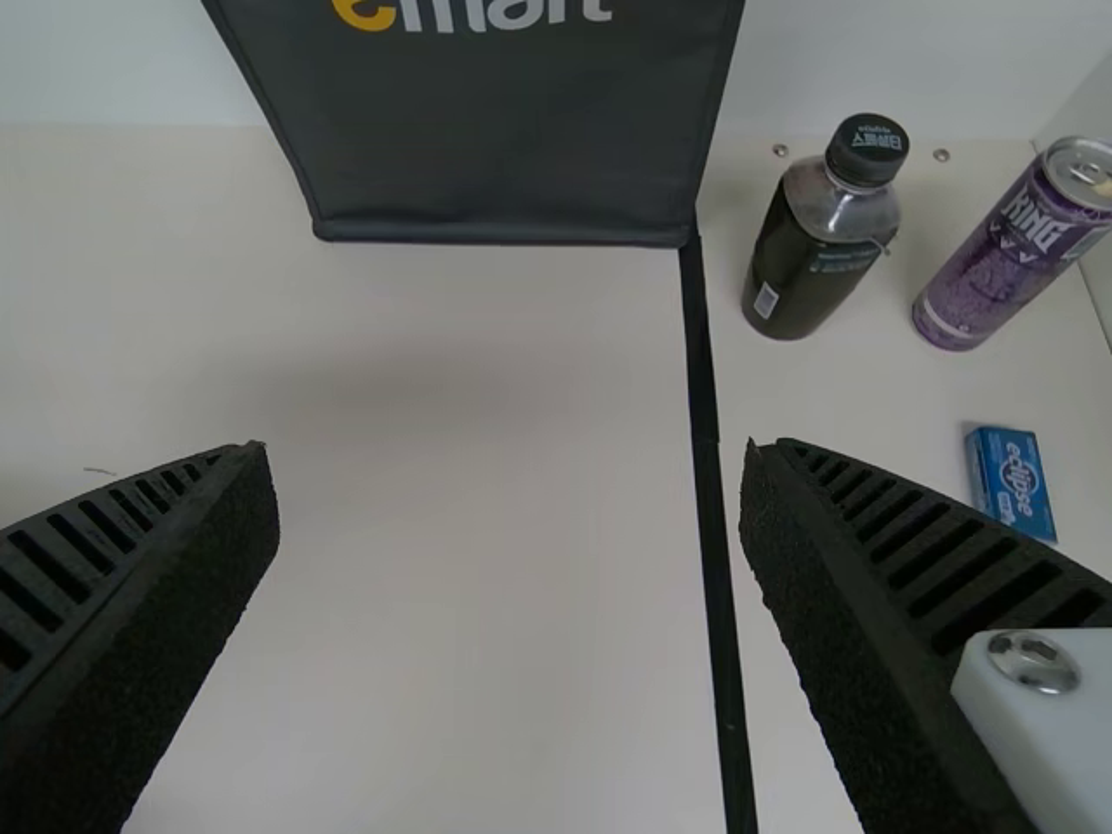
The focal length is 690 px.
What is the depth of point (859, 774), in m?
0.07
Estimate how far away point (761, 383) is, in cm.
49.3
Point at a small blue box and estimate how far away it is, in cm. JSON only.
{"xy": [1012, 482], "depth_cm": 44.3}
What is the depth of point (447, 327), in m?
0.51
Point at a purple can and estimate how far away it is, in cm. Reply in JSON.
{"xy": [1012, 252], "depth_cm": 41.5}
